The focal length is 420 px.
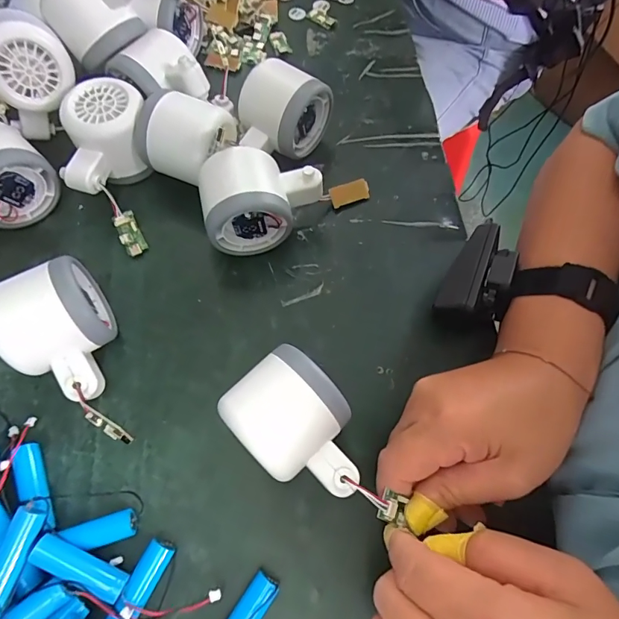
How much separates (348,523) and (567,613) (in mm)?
114

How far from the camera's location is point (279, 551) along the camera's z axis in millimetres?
239

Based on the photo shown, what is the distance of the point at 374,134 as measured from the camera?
0.359 m

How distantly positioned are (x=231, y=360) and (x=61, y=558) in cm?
13.6

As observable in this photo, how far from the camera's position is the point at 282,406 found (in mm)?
218

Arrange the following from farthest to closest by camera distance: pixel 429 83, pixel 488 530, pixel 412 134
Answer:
pixel 429 83 → pixel 412 134 → pixel 488 530

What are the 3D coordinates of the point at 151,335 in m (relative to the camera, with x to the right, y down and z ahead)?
(-0.108, 0.017, 0.285)

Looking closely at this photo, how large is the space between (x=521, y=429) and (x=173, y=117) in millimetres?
293

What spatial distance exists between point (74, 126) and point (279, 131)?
5.66 inches

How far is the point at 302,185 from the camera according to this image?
288 mm

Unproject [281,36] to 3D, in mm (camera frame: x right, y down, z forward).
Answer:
(-27, -259, 399)

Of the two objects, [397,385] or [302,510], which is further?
[397,385]

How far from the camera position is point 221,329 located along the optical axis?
290mm

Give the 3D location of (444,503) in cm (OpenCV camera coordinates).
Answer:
(7.0, 10.0, 21.7)

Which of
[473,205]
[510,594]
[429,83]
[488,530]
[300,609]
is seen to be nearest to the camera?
[510,594]

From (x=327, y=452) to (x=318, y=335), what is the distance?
3.40 inches

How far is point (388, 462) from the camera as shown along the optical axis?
0.718ft

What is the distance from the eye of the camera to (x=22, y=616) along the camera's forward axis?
7.98 inches

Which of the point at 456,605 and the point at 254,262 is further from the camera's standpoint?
the point at 254,262

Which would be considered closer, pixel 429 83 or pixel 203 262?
pixel 203 262

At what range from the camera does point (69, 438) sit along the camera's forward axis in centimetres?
26.0

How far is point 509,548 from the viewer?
0.184 m

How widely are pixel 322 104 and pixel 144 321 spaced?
212mm
